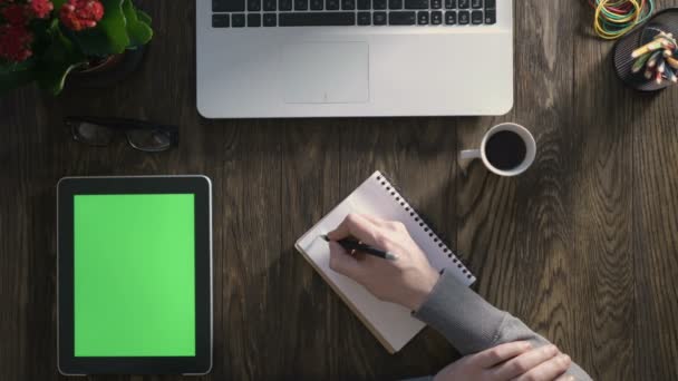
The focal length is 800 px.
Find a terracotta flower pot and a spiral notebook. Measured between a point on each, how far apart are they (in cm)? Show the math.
Terracotta flower pot: at (107, 69), depth ≈ 96.2 cm
Spiral notebook: at (358, 296), depth ≈ 97.5 cm
Difference across the image ≈ 40.7 cm
Depth difference = 97.5 - 96.2 = 1.3 cm
Distance = sqrt(difference across the image^2 + depth difference^2) = sqrt(40.7^2 + 1.3^2) = 40.7 cm
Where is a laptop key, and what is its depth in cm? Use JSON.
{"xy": [317, 19], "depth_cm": 95.4}
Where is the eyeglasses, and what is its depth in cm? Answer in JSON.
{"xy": [123, 126], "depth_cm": 96.3}
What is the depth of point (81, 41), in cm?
83.2
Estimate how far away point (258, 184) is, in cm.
100.0
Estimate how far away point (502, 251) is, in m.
0.995
